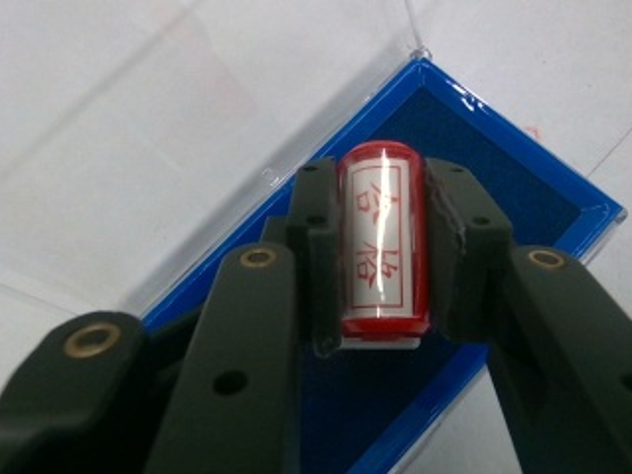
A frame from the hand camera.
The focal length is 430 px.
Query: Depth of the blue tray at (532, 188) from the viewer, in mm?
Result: 129
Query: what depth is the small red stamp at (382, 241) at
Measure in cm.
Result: 10.0
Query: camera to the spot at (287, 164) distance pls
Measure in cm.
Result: 16.0
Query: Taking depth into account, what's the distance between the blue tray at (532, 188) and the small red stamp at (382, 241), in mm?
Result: 62
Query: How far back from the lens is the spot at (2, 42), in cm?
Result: 19.7
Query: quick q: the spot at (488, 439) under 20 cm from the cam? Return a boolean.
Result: True
